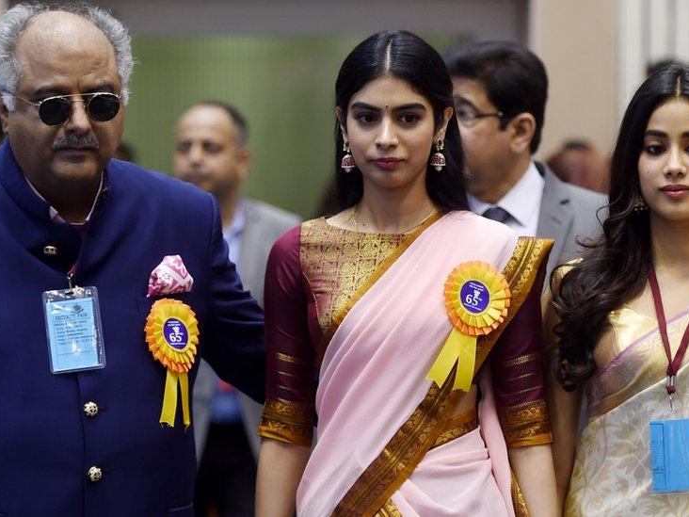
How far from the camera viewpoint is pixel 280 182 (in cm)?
799

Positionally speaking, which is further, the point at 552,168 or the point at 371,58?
the point at 552,168

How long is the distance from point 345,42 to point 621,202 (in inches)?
172

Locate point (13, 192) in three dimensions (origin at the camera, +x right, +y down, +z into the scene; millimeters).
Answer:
(-796, -159, 3478)

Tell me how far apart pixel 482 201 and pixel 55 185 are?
1776mm

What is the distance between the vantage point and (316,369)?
359 cm

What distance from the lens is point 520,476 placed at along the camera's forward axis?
3.44 metres

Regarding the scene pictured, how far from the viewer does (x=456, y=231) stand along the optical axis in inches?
139

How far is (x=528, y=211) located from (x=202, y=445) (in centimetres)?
164

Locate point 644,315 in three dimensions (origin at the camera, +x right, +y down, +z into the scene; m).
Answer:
(0.74, 0.14, 3.52)

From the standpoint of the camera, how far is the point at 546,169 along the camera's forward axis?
492 cm

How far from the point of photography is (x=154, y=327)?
349 centimetres

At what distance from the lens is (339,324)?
11.3 ft

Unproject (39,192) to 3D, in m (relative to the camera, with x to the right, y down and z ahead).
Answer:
(-0.74, -0.16, 3.51)

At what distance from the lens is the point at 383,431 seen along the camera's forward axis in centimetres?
339

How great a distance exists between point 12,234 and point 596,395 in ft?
4.82

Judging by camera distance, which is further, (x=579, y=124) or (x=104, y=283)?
(x=579, y=124)

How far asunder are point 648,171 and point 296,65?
4586 millimetres

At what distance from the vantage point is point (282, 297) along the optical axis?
3.55 metres

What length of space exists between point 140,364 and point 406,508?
2.39 feet
